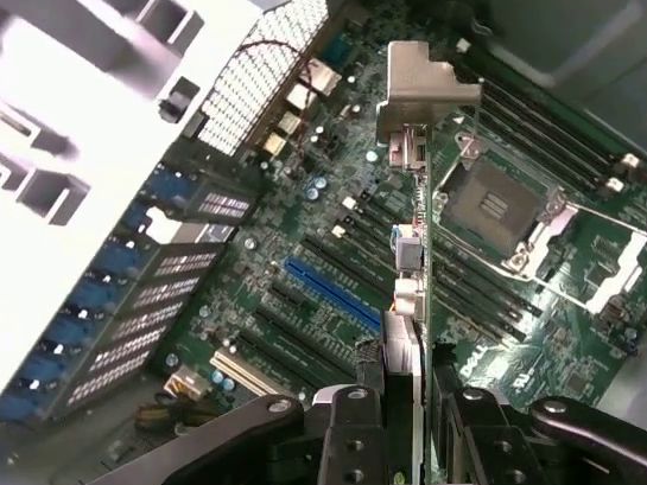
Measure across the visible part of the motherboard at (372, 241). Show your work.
True span ≈ 30.1 cm
Endpoints: (244, 162), (608, 386)
Span in the image = √((608 - 244)² + (386 - 162)²) = 427 px
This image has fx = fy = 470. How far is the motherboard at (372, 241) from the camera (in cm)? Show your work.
Depth = focal length × true span / span in the image = 470 × 30.1 / 427 = 33.1 cm
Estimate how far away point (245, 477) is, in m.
0.090
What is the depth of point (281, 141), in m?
0.320
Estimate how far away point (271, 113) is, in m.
0.308
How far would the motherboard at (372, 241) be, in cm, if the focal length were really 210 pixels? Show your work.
Depth = focal length × true span / span in the image = 210 × 30.1 / 427 = 14.8 cm
